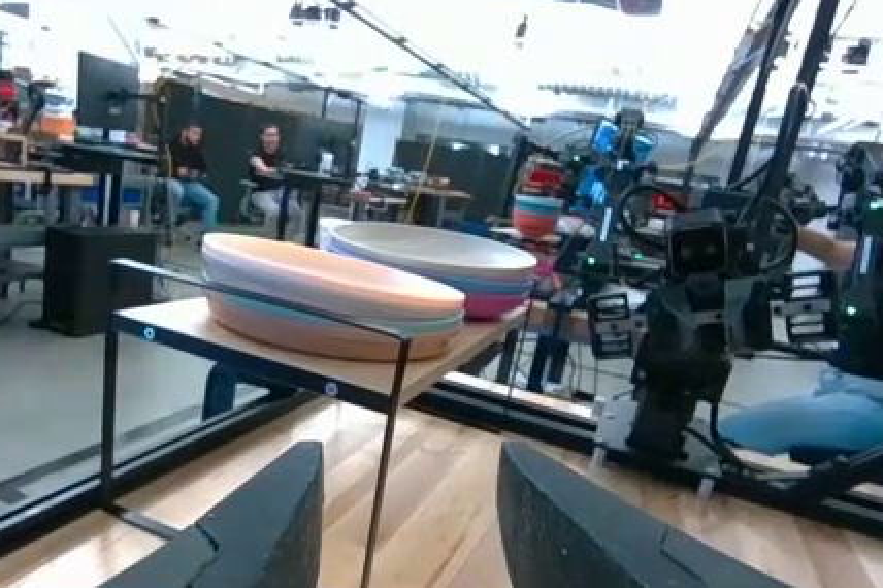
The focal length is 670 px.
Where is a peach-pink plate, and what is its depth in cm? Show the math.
Position in the image: (246, 254)
Edges: (203, 246), (462, 304)
Size in pixels = sqrt((462 - 203)**2 + (304 - 246)**2) = 265 px
Physical size ~ 16.9 cm
Distance = focal length * physical size / size in pixels = 670 * 16.9 / 265 = 42.7 cm
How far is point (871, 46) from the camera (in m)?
3.72
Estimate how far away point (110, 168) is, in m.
3.98
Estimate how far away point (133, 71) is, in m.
4.33
